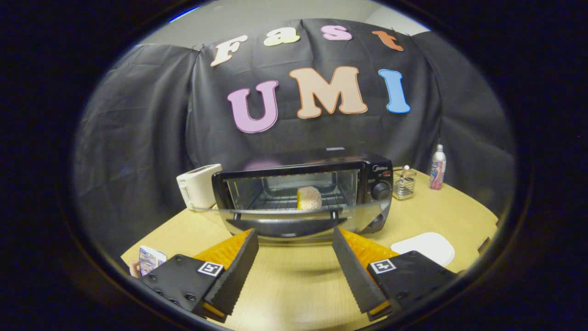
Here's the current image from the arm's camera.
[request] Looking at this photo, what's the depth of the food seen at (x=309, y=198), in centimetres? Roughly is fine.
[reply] Roughly 28 centimetres.
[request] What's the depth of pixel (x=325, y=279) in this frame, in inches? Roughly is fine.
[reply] Somewhere near 8 inches.
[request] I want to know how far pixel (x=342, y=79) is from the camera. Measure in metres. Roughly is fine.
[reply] Depth: 0.58 metres.
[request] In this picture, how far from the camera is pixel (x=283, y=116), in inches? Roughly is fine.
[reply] I'd say 27 inches.
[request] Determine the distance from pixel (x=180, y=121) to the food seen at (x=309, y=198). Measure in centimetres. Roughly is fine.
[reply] Roughly 100 centimetres in a straight line.
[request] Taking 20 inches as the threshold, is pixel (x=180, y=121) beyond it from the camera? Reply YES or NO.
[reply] YES
